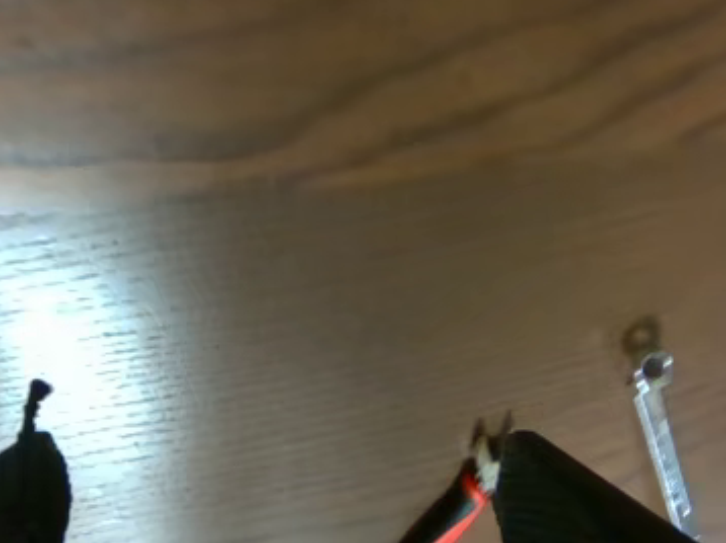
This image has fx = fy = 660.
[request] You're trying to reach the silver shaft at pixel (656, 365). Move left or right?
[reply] right
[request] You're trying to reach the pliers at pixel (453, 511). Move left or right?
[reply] right
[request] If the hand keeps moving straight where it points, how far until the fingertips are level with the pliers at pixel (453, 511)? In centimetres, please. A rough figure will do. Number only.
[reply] 15
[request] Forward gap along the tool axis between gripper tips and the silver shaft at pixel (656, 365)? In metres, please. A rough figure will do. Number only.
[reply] 0.17
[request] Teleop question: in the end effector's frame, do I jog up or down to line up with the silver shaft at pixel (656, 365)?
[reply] down
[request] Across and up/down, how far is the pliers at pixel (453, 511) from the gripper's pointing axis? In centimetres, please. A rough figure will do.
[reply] right 8; down 16
